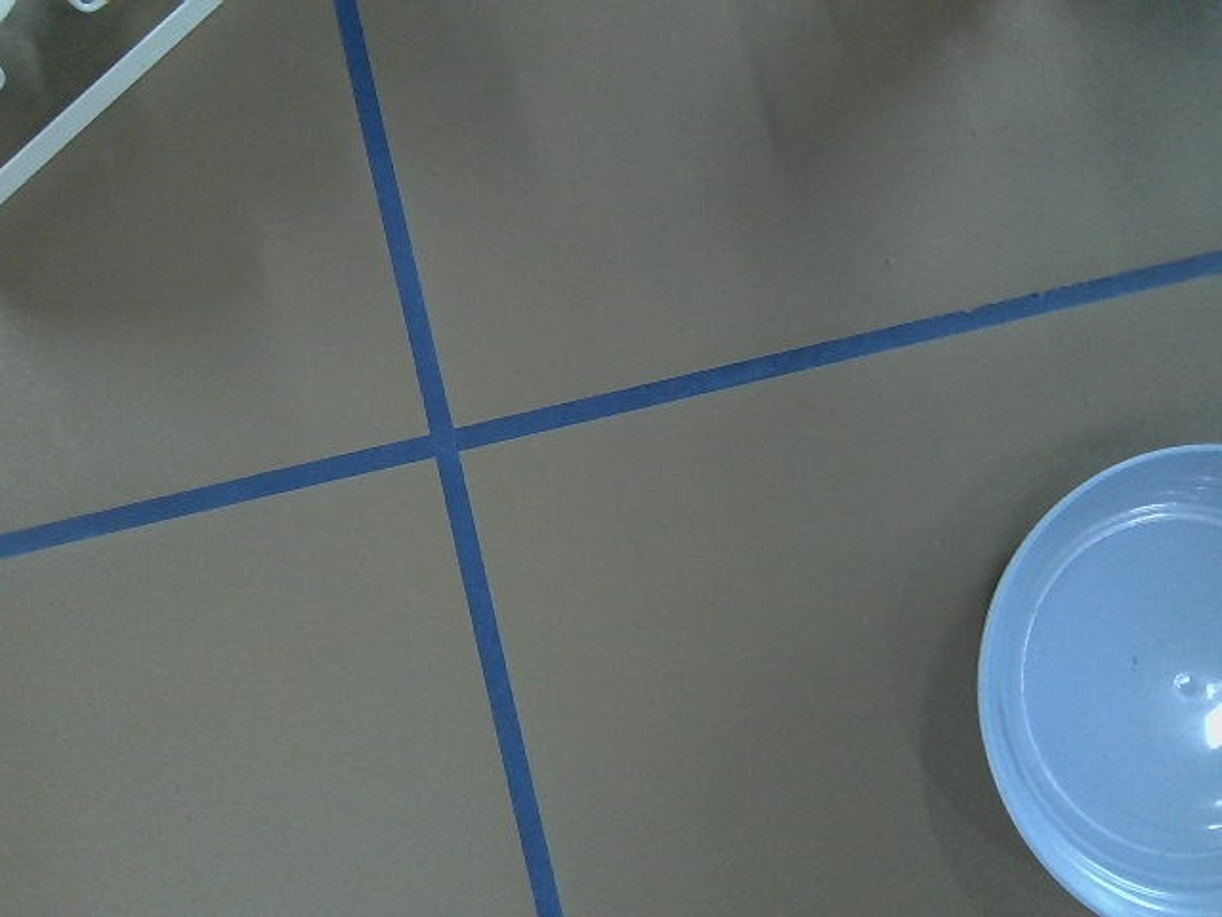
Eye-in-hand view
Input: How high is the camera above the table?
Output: The camera is at 393 millimeters.
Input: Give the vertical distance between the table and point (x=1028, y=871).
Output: Its height is 0 millimeters.
